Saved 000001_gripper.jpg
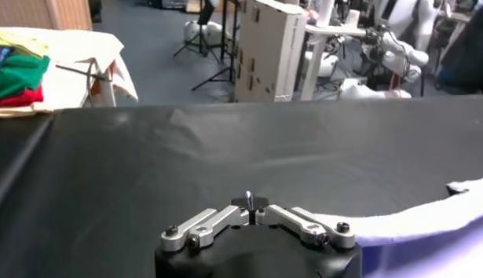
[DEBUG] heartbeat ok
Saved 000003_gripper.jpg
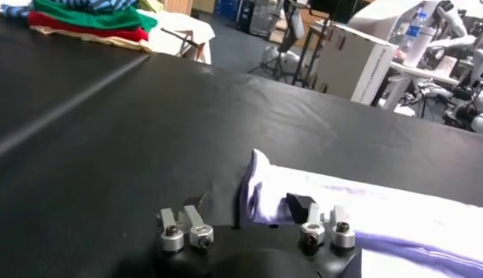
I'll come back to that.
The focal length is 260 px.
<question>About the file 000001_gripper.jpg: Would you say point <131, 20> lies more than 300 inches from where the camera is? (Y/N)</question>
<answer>N</answer>
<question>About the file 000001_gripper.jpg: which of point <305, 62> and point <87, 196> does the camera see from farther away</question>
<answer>Point <305, 62></answer>
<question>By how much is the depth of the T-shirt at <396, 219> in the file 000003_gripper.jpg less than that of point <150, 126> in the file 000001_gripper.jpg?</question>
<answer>9.6 inches</answer>
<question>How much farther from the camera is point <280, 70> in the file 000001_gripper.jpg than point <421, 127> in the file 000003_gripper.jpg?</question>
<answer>31.1 inches</answer>
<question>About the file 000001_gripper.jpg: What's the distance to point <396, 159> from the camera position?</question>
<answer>18.5 inches</answer>
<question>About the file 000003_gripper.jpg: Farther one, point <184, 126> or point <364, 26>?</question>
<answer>Point <364, 26></answer>
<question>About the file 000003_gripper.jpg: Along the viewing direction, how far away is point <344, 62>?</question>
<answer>57.2 inches</answer>
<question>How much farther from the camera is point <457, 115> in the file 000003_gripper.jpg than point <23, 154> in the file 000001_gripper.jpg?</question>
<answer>60.8 inches</answer>
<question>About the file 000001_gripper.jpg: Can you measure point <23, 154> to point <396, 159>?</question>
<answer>24.4 inches</answer>
